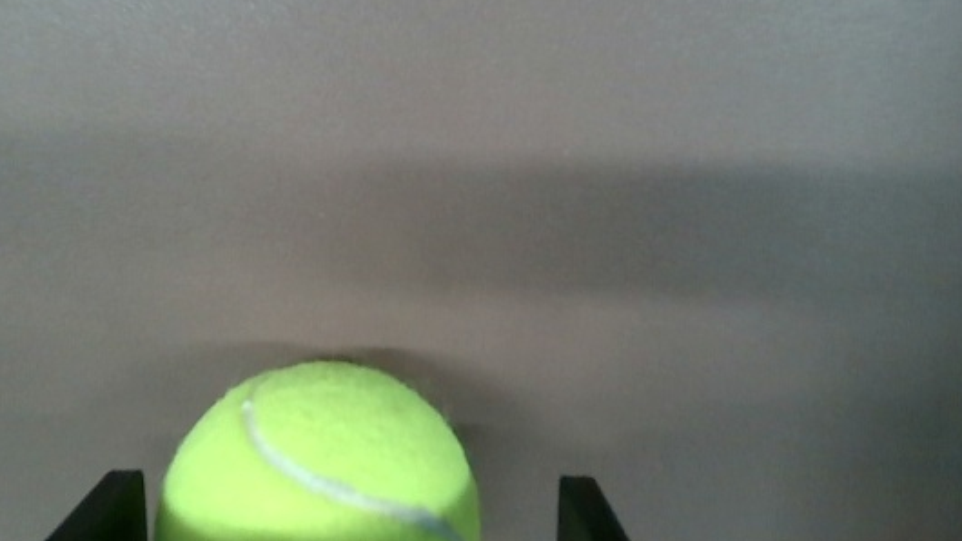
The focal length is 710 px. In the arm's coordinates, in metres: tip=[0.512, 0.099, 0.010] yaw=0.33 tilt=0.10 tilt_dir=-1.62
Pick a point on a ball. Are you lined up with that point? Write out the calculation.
Ball: pixel (316, 532)
Where the gripper would land: (357, 491)
Error right in the picture: about -0.004 m
Error up in the picture: about 0.014 m, ignoring height (the point only appears below the landing spot because of the viewpoint)
Picture right, in the arm's axes = (cos(yaw), sin(yaw)) = (cos(0.33), sin(0.33)) = (0.946, 0.324)
Picture up, in the arm's axes = (-sin(yaw), cos(yaw)) = (-0.324, 0.946)
Move = error right * picture right + error up * picture up = -0.004 * (0.946, 0.324) + 0.014 * (-0.324, 0.946) = (-0.008, 0.012) m
Target = tip + move = (0.512, 0.099) + (-0.008, 0.012) = (0.504, 0.111) m
Distance to move = sqrt((-0.008)^2 + 0.012^2) = 0.014 m
Lined up (within 0.02 m)? 0.014 < 0.02, so yes
